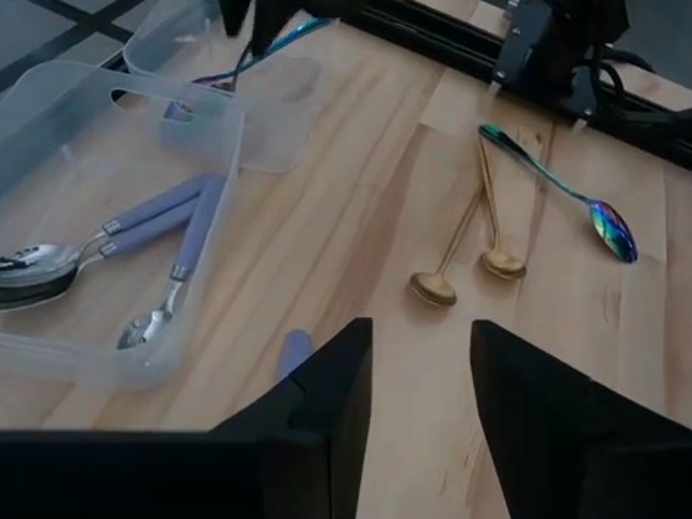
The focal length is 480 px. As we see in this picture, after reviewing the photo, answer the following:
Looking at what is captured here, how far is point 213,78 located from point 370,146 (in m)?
0.164

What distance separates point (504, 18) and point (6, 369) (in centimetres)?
66.5

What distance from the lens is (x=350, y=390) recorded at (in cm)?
7.2

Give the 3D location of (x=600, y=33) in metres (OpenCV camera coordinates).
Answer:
(0.263, -0.234, 0.470)

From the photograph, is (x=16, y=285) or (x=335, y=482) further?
(x=16, y=285)

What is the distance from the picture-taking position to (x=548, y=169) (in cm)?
48.3

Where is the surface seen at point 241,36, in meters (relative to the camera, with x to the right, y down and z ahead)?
(-0.108, -0.234, 0.508)

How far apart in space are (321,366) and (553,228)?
0.414 metres

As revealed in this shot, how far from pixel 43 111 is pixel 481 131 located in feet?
1.258

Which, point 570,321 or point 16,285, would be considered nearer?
point 16,285

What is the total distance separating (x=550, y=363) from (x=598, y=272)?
392 mm

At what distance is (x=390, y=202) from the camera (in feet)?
1.381

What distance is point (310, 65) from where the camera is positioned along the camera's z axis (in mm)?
507

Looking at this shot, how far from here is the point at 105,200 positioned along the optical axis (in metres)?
0.371

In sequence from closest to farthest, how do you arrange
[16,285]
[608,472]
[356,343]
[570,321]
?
[608,472] < [356,343] < [16,285] < [570,321]

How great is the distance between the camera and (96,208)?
36.7 centimetres

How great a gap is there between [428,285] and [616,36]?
35.4 centimetres

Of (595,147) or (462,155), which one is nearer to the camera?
(462,155)

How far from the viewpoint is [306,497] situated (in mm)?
49

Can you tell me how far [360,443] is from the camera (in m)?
0.088

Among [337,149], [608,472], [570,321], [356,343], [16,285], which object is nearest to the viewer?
[608,472]

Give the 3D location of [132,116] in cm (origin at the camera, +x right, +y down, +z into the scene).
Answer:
(-18.1, -12.2, 42.2)

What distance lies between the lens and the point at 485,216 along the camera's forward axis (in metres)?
0.431
